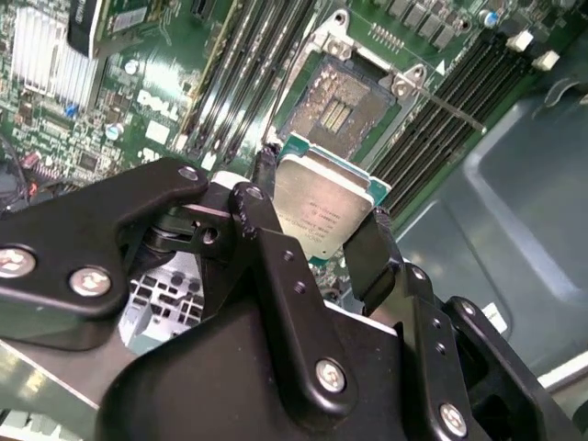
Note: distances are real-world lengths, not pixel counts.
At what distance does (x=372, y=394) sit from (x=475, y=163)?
0.682 feet

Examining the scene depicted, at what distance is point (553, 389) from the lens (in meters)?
0.136

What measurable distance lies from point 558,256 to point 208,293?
0.505ft

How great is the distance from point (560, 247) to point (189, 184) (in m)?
0.163

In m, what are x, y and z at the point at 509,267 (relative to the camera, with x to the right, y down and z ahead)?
(0.108, 0.024, 0.179)

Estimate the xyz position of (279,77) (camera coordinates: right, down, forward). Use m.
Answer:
(-0.008, -0.084, 0.216)

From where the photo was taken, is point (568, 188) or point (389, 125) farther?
point (389, 125)

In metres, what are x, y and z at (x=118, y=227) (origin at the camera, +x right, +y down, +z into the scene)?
(-0.036, 0.002, 0.075)

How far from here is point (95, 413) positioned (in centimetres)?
5.5

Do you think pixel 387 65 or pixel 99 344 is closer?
pixel 99 344

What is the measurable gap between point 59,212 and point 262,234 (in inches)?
1.70

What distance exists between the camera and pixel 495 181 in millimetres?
217

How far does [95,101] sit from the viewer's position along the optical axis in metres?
0.225

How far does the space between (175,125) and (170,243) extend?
157 mm

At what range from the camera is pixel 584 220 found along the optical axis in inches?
6.23

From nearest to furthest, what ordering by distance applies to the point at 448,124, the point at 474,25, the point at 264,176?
the point at 264,176
the point at 474,25
the point at 448,124

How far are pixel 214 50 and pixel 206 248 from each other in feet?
0.468

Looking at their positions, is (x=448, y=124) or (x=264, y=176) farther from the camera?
(x=448, y=124)

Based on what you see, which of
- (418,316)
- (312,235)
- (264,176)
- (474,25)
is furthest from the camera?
(474,25)

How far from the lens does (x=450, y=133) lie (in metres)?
0.233

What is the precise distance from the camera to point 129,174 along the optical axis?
0.299 ft

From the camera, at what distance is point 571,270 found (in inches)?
6.04

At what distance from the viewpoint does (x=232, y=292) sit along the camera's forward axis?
3.69 inches
